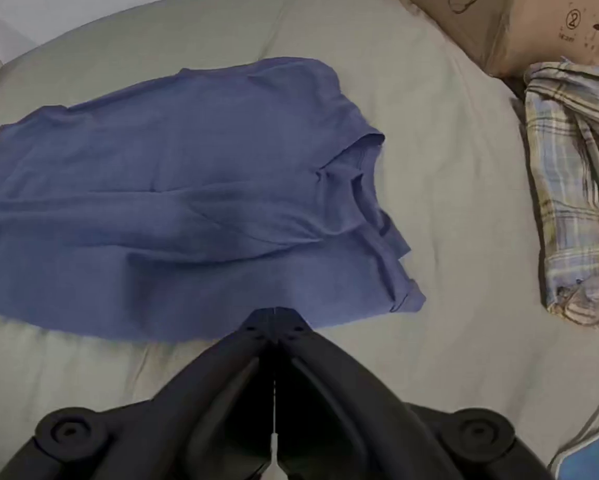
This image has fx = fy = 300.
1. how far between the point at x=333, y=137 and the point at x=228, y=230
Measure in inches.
5.7 in
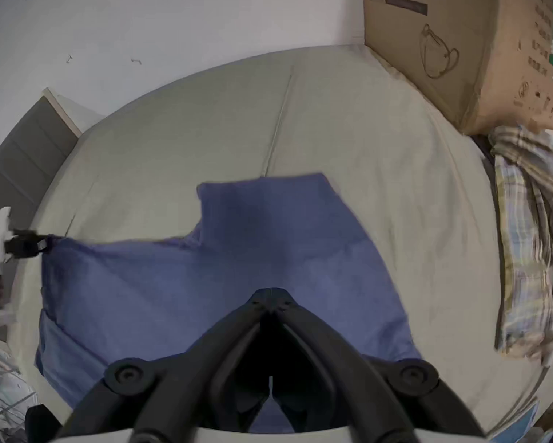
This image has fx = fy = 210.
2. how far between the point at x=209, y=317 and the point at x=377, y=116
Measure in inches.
16.3 in
